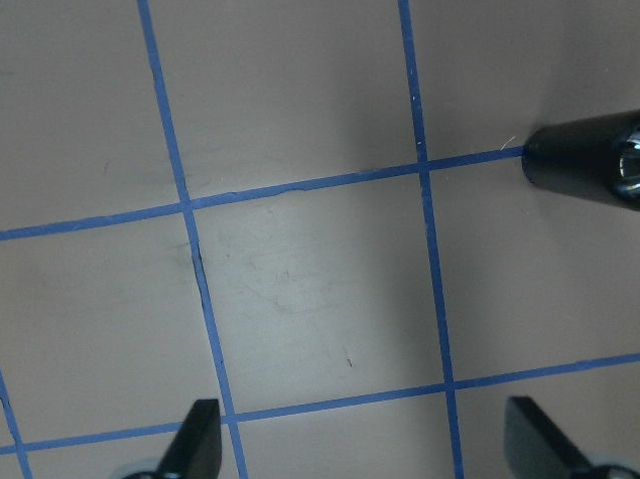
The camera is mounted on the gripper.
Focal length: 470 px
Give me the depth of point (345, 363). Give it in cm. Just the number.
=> 50.1
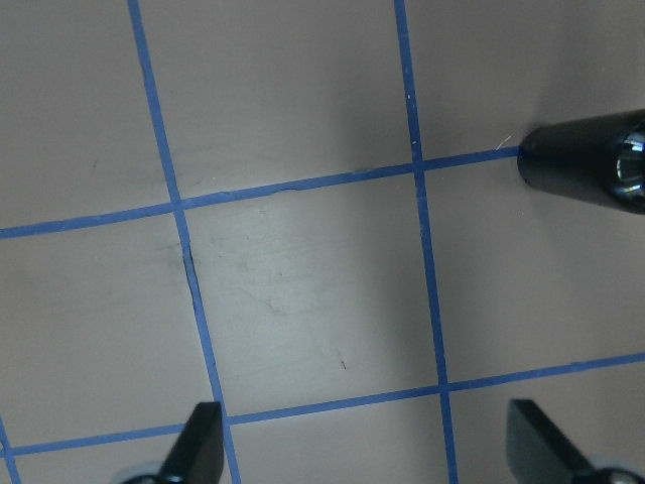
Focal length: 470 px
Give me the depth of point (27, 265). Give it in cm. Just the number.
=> 46.9
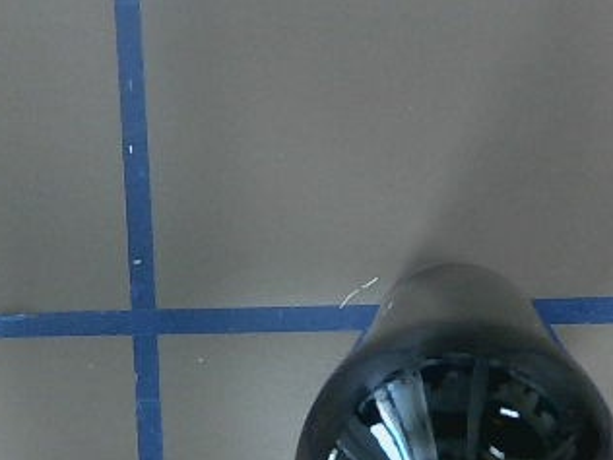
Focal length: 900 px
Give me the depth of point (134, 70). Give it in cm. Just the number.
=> 35.3
